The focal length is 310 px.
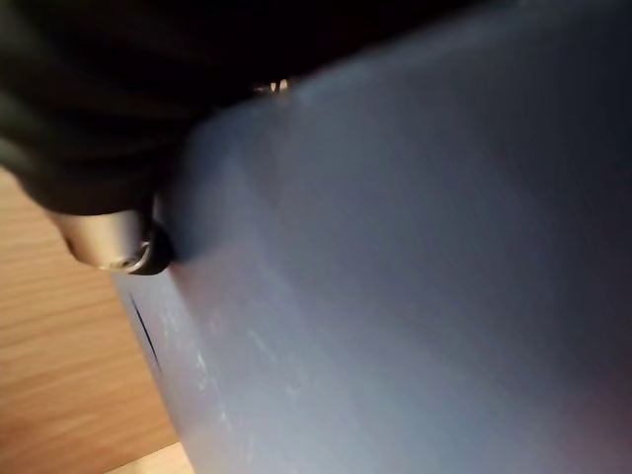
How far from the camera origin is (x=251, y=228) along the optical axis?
0.063m

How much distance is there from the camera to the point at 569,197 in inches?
1.10

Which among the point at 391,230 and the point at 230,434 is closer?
the point at 391,230

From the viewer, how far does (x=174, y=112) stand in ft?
0.179

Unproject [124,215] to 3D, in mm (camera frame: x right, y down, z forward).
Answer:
(-45, -9, 80)

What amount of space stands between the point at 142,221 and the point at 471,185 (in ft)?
0.262

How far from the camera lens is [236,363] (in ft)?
0.298

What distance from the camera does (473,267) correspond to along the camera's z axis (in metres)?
0.035

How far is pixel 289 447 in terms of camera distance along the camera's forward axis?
3.28 inches

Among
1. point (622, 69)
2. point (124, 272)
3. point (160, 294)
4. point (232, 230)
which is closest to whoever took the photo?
point (622, 69)

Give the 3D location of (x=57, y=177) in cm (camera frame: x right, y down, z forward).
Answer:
(-4.9, -1.5, 6.3)

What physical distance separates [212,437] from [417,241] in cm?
14.2

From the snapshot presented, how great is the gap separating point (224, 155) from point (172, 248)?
0.047 meters

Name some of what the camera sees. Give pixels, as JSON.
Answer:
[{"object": "pale blue folder", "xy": [415, 297]}]

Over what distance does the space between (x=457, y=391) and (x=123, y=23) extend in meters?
0.066

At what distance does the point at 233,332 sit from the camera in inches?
3.39

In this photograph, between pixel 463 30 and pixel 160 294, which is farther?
pixel 160 294

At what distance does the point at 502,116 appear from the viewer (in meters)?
0.029
